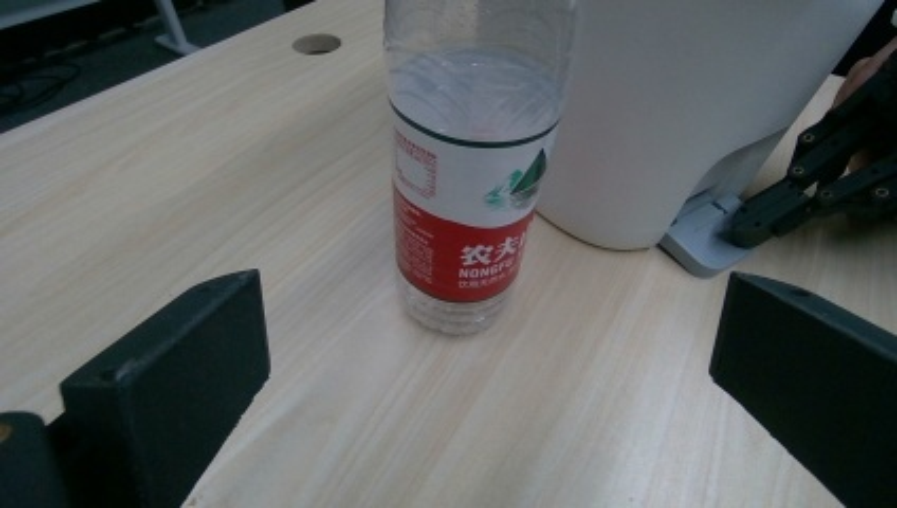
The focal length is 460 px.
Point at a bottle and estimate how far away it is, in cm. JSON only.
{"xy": [477, 53], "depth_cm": 13.0}
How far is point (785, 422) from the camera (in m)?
0.069
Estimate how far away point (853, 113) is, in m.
0.255
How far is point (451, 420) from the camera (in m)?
0.214
